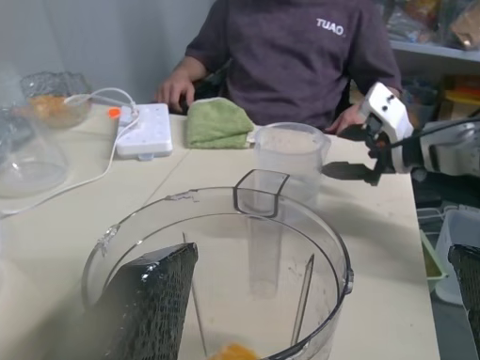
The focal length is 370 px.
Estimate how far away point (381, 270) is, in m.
0.439
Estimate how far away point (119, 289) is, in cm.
6.7
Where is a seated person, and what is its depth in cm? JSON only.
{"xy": [290, 55], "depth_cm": 95.1}
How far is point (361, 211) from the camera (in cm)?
53.2
